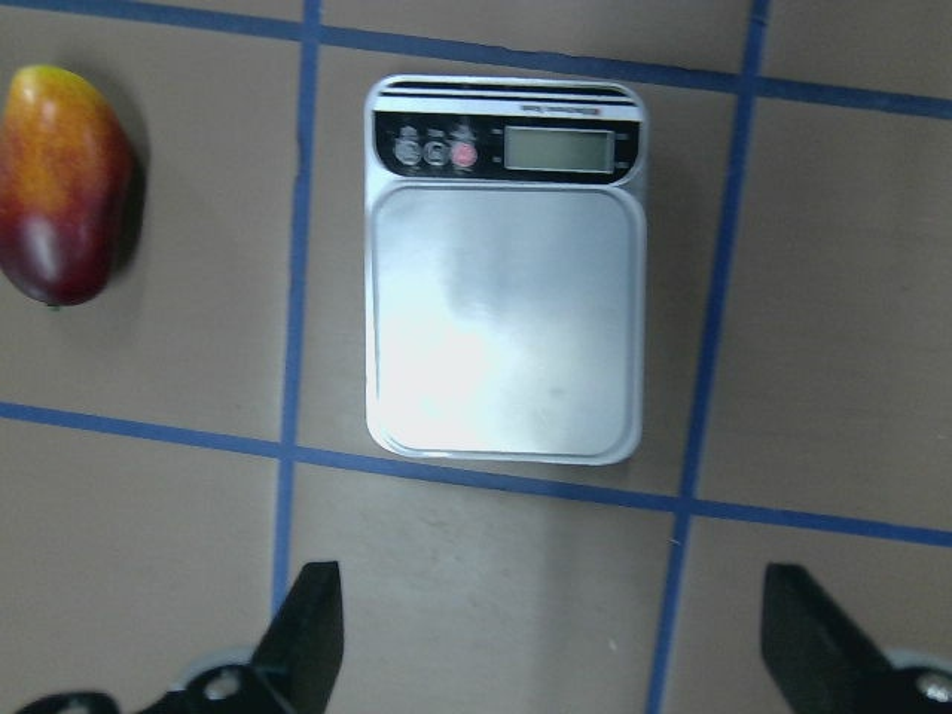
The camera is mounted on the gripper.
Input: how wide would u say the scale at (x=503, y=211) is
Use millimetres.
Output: To fit around the scale at (x=503, y=211), the fingers should spread 149 millimetres.
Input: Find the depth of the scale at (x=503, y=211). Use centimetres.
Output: The camera sees the scale at (x=503, y=211) at a depth of 36.8 centimetres.
